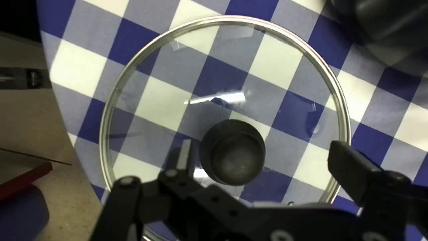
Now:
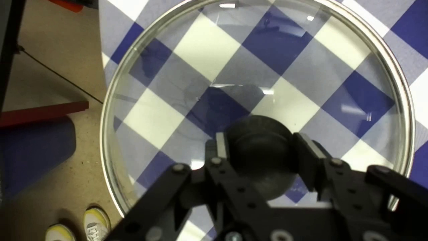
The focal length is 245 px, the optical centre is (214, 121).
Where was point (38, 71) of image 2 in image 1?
out of view
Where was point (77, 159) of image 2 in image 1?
[53, 226]
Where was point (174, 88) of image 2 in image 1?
[144, 146]
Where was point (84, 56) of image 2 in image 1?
[33, 119]
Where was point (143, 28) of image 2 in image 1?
[101, 102]
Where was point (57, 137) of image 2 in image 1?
[26, 210]
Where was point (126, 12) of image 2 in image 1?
[81, 92]
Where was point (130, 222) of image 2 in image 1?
on the gripper
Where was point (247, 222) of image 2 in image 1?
on the gripper
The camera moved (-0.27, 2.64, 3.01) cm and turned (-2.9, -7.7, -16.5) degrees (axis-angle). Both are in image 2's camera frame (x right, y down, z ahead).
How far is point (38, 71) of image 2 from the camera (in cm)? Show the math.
In image 1: out of view, so can't triangulate
Depth by eye ~ 103.8 cm
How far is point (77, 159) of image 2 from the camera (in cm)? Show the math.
In image 1: (53, 226)
Lens distortion: small
With the camera's turn undone = (53, 226) rotated by (2.9, 7.7, 16.5) degrees = (79, 164)
Shift in y = 164 - 159 = 5 px, too small to triangulate
Depth by eye ~ 108.9 cm
